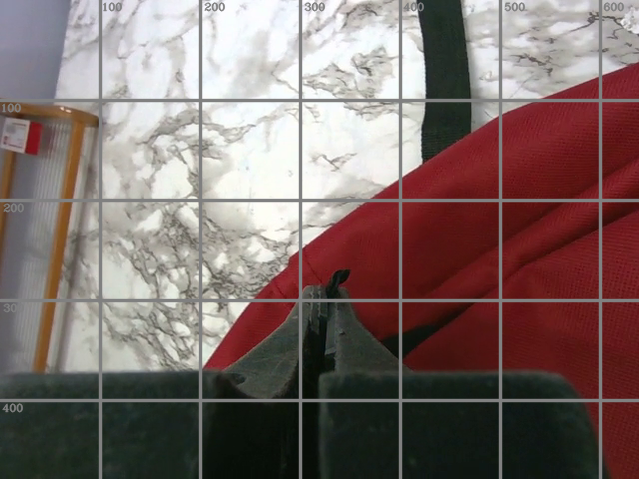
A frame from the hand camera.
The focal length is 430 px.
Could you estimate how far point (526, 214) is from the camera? Approximately 181 millimeters.
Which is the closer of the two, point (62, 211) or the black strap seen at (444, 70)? The black strap seen at (444, 70).
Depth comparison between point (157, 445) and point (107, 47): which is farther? Point (107, 47).
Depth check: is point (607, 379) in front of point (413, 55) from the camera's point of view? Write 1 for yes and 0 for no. 1
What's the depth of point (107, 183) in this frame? Approximately 453 millimeters.
